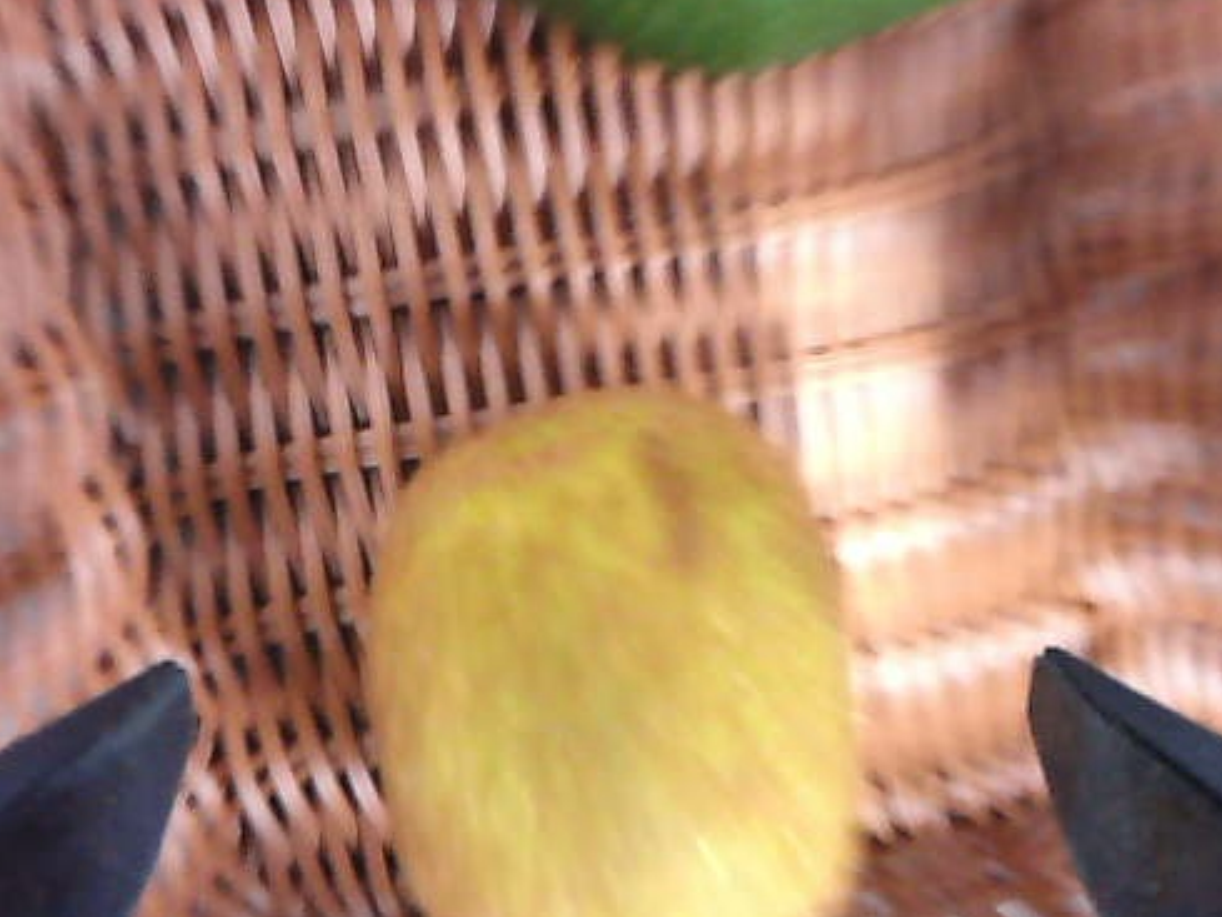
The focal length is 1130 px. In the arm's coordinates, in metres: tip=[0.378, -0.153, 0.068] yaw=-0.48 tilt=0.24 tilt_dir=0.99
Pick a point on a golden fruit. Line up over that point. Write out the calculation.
Golden fruit: at (611, 690)
Where the gripper would land: (625, 686)
Offset right in the image ≈ -0.001 m
Offset up in the image ≈ 0.004 m
Image right, in the arm's axes = (cos(yaw), sin(yaw)) = (cos(-0.48), sin(-0.48)) = (0.887, -0.462)
Image up, in the arm's axes = (-sin(yaw), cos(yaw)) = (0.462, 0.887)
Move = offset right * image right + offset up * image up = -0.001 * (0.887, -0.462) + 0.004 * (0.462, 0.887) = (0.001, 0.004) m
Target = tip + move = (0.378, -0.153) + (0.001, 0.004) = (0.379, -0.149) m
Distance to move = sqrt(0.001^2 + 0.004^2) = 0.004 m
Already lined up (within 0.02 m)? 0.004 < 0.02, so yes
